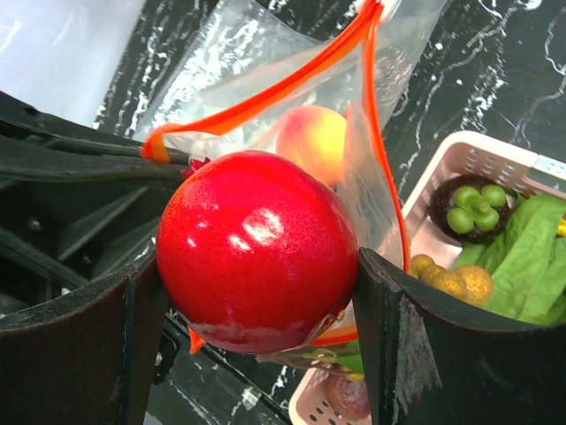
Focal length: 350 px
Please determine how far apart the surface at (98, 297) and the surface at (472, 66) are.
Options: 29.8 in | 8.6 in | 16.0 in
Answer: 16.0 in
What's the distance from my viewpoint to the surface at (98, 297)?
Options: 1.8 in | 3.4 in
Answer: 3.4 in
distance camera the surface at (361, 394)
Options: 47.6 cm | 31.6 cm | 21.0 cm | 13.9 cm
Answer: 31.6 cm
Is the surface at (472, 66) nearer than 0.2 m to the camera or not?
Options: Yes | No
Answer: No
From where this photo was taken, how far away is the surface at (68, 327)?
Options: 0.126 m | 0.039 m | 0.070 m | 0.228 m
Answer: 0.070 m
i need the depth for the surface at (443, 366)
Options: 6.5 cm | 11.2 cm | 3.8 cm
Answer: 6.5 cm
